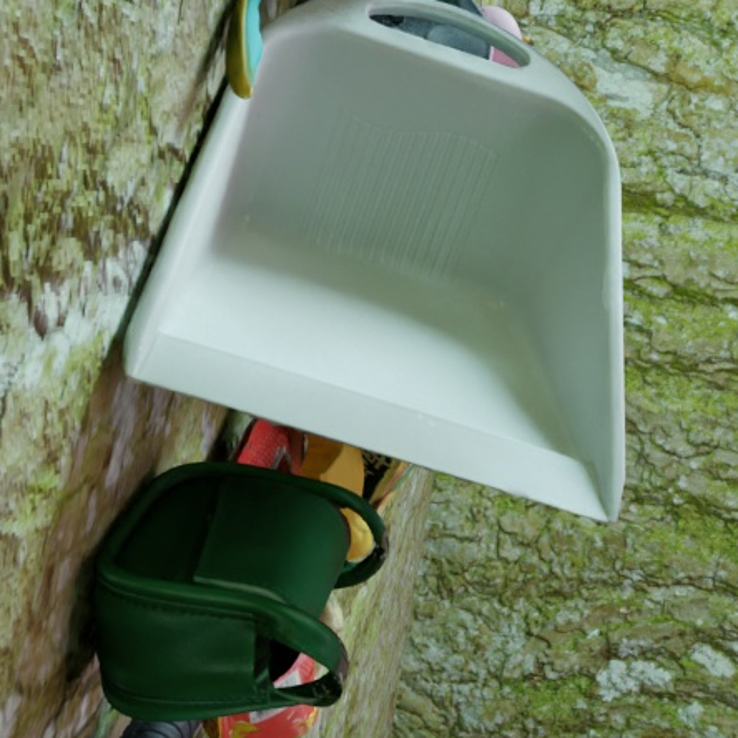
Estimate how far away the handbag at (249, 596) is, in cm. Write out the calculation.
Endpoints: (92, 561), (384, 561)
True size ≈ 13.1 cm
Apparent size = 384 - 92 = 292 px
Focal length ≈ 1530 px
Depth = focal length × true size / apparent size = 1530 × 13.1 / 292 = 68.6 cm
